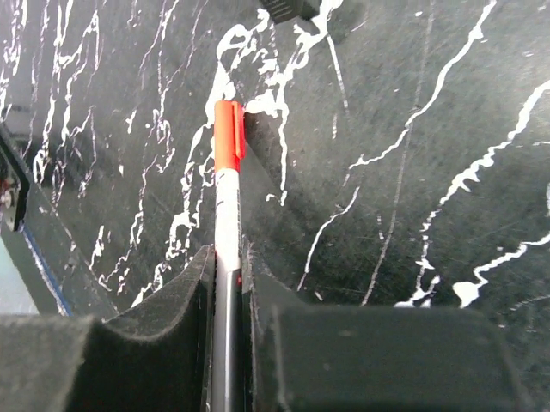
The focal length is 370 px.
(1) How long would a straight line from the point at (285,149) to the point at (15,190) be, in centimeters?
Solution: roughly 36.0 centimetres
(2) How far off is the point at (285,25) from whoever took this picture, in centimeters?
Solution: roughly 16.3 centimetres
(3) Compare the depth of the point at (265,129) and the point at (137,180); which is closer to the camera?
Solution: the point at (265,129)
